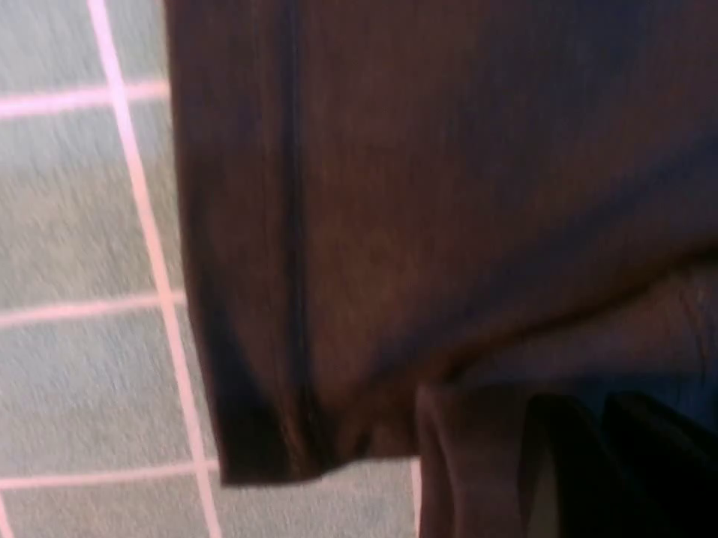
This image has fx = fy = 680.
> Estimate how far from the lens point x=422, y=31 is. I need it in millimetres. Just the number.
120
> Need the closer of point x=639, y=419 and point x=4, y=403 to the camera.
point x=639, y=419
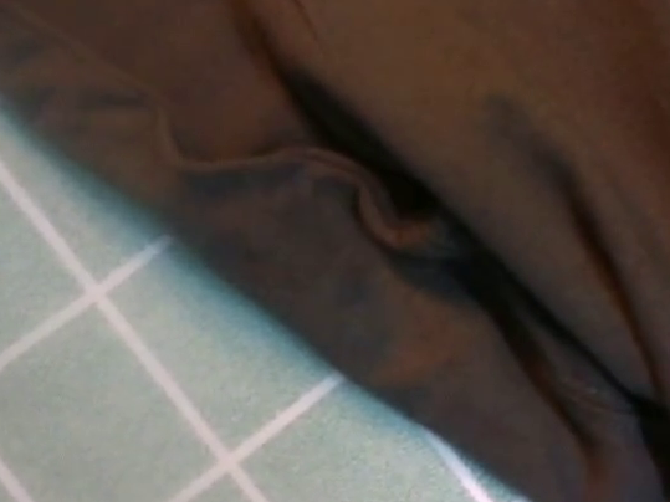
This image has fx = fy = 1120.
> Estimate how far from the lens point x=525, y=480 is. I need it in millimetres. Just the number.
249
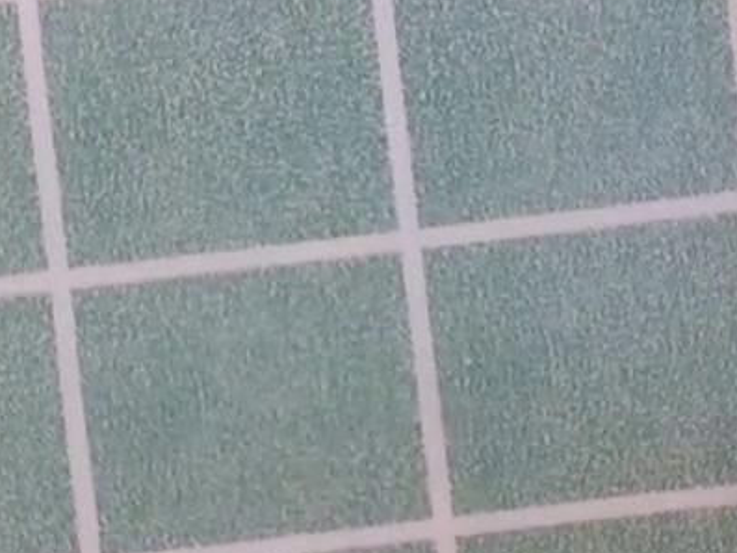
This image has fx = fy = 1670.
> Estimate how far from the lens point x=15, y=492 is. I need it in millimetres. Just the number.
223
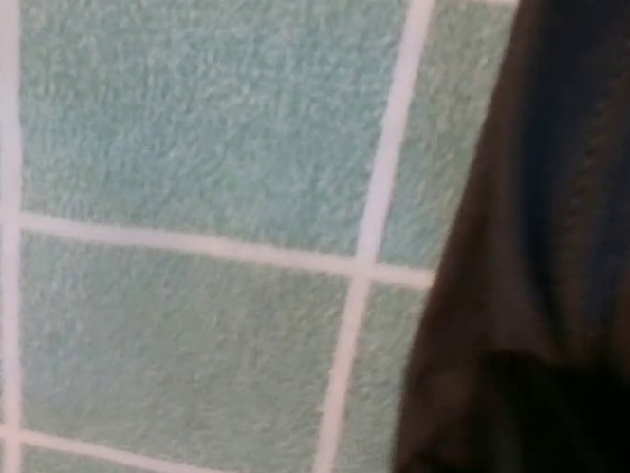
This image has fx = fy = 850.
> Estimate how far from the lens point x=74, y=386 is. I need it in millimetres. Just the number.
127
